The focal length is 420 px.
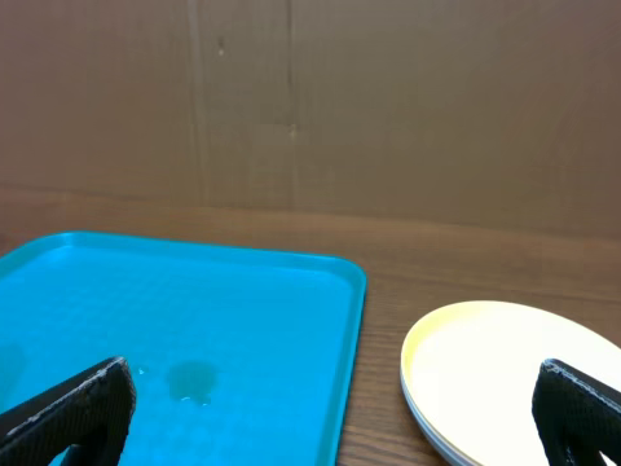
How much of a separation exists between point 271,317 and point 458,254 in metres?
0.258

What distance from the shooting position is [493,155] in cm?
55.7

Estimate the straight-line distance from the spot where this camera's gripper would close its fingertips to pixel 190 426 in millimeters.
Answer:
244

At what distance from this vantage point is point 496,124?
21.31 inches

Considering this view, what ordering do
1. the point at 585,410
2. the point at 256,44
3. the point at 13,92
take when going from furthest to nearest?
the point at 13,92 > the point at 256,44 > the point at 585,410

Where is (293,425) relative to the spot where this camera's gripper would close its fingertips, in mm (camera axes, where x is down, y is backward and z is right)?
(101, -202, -17)

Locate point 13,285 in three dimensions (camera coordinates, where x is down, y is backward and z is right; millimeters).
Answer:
(56, -464, -318)

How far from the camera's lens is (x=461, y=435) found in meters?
0.281

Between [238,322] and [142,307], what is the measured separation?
103mm

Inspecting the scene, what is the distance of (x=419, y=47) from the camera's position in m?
0.528

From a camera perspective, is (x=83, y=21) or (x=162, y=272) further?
(x=83, y=21)

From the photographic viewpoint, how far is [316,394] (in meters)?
0.322

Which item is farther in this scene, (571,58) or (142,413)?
(571,58)

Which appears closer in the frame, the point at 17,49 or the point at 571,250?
the point at 571,250

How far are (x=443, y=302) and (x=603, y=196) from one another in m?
0.307

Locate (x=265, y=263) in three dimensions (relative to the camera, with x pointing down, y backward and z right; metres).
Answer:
(0.035, -0.495, -0.051)

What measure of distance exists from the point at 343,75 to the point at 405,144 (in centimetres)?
12.6

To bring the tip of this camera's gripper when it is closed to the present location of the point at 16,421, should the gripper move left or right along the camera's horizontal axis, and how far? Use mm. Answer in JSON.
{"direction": "left", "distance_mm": 50}

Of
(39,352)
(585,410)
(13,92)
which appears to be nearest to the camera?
(585,410)

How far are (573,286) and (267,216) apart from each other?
1.343ft

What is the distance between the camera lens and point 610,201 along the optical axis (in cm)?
54.3

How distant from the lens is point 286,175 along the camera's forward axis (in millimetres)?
638

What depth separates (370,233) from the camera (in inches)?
22.79

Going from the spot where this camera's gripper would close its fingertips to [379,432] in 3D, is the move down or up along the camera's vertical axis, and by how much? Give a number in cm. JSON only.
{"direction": "down", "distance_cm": 10.6}

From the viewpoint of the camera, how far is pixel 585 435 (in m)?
0.076

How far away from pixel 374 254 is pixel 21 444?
47.6cm

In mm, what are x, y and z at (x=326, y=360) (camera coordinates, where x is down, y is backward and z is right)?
(107, -354, 14)
